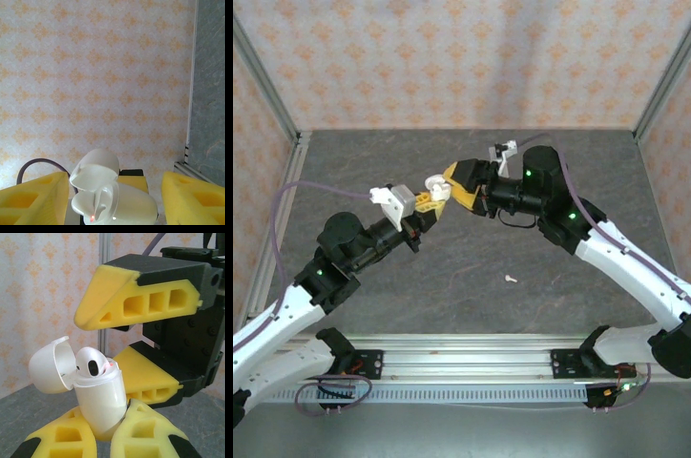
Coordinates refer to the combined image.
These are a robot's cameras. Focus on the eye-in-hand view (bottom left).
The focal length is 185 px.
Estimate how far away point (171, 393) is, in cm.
13.0
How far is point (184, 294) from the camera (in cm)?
9.1
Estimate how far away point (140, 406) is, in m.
0.081
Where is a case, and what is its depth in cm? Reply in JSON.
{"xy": [100, 397], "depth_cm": 6.9}
